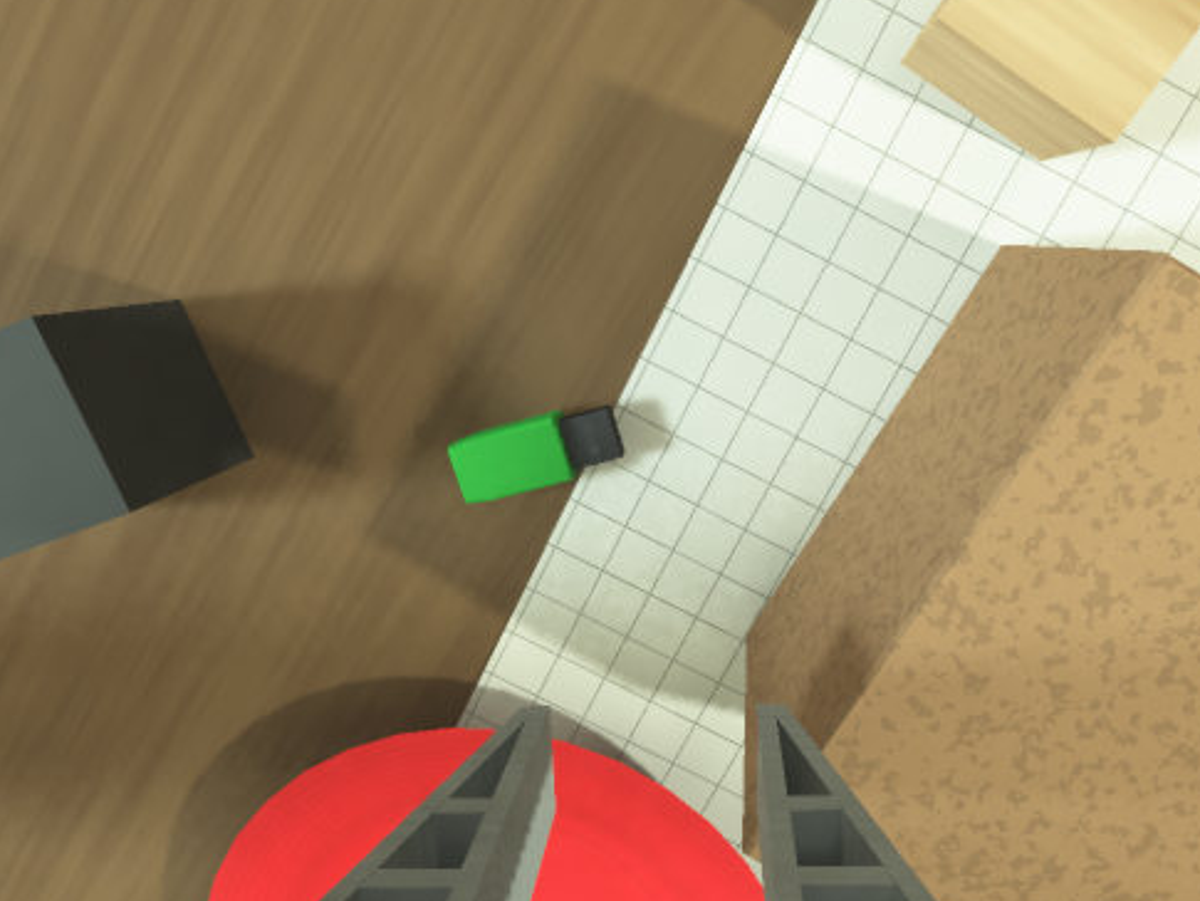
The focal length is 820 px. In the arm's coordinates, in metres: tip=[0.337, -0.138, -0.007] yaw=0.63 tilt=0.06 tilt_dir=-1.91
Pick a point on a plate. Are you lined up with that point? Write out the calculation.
Plate: at (595, 894)
Where the gripper would land: (693, 552)
Offset right in the image ≈ -0.027 m
Offset up in the image ≈ -0.093 m
Image right, in the arm's axes = (cos(yaw), sin(yaw)) = (cos(0.63), sin(0.63)) = (0.808, 0.589)
Image up, in the arm's axes = (-sin(yaw), cos(yaw)) = (-0.589, 0.808)
Move = offset right · image right + offset up · image up = -0.027 · (0.808, 0.589) + (-0.093) · (-0.589, 0.808) = (0.033, -0.091) m
Target = tip + move = (0.337, -0.138) + (0.033, -0.091) = (0.370, -0.229) m
Distance to move = √(0.033² + (-0.091)²) = 0.097 m
Lined up (within 0.02 m)? 0.097 ≥ 0.02, so no
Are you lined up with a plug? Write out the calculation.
Plug: at (533, 451)
Where the gripper would land: (693, 552)
Offset right in the image ≈ -0.035 m
Offset up in the image ≈ 0.028 m
Image right, in the arm's axes = (cos(yaw), sin(yaw)) = (cos(0.63), sin(0.63)) = (0.808, 0.589)
Image up, in the arm's axes = (-sin(yaw), cos(yaw)) = (-0.589, 0.808)
Move = offset right · image right + offset up · image up = -0.035 · (0.808, 0.589) + 0.028 · (-0.589, 0.808) = (-0.045, 0.002) m
Target = tip + move = (0.337, -0.138) + (-0.045, 0.002) = (0.292, -0.136) m
Distance to move = √((-0.045)² + 0.002²) = 0.045 m
Lined up (within 0.02 m)? 0.045 ≥ 0.02, so no
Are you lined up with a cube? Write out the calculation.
Cube: at (65, 426)
Where the gripper would land: (693, 552)
Offset right in the image ≈ -0.117 m
Offset up in the image ≈ 0.041 m
Image right, in the arm's axes = (cos(yaw), sin(yaw)) = (cos(0.63), sin(0.63)) = (0.808, 0.589)
Image up, in the arm's axes = (-sin(yaw), cos(yaw)) = (-0.589, 0.808)
Move = offset right · image right + offset up · image up = -0.117 · (0.808, 0.589) + 0.041 · (-0.589, 0.808) = (-0.119, -0.036) m
Target = tip + move = (0.337, -0.138) + (-0.119, -0.036) = (0.218, -0.174) m
Distance to move = √((-0.119)² + (-0.036)²) = 0.124 m
Lined up (within 0.02 m)? 0.124 ≥ 0.02, so no
